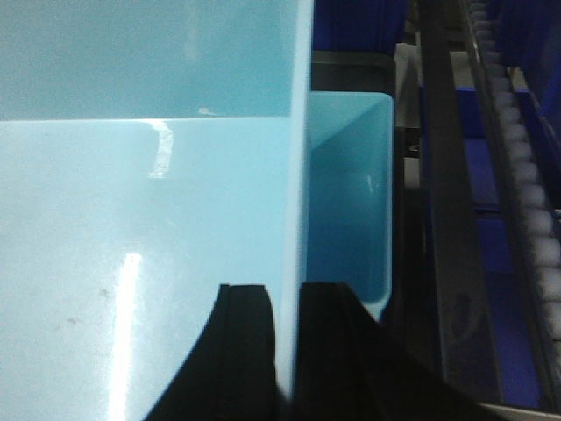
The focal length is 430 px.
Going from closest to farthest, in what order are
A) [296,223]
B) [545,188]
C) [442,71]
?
[296,223]
[545,188]
[442,71]

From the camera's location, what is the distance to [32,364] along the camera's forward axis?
0.646 feet

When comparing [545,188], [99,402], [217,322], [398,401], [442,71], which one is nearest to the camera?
[398,401]

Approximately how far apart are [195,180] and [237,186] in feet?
0.072

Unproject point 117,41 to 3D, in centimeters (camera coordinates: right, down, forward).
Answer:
(-7.7, -7.3, 20.4)

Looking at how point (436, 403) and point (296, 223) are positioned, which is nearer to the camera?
point (436, 403)

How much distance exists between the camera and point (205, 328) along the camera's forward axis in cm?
9.2

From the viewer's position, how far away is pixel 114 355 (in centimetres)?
19.8

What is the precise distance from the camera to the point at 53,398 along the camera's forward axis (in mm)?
190

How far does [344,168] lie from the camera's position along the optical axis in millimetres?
518

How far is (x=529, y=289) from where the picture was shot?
1.274ft

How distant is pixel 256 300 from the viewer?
0.101 m

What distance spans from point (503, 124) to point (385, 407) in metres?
0.538

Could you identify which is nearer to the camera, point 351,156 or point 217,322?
point 217,322

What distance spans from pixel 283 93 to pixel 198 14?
2.26 inches

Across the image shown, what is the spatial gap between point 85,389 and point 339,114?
0.349 metres

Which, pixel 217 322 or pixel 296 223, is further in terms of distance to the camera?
pixel 296 223

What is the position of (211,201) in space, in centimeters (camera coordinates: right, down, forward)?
(-3.4, 0.2, 21.3)

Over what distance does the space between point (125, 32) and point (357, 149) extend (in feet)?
1.093

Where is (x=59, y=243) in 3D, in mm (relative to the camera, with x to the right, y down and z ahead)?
(-108, 22, 211)

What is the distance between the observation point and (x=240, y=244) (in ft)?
0.678

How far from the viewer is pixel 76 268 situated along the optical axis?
207 mm

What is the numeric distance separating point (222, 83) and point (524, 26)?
0.537m
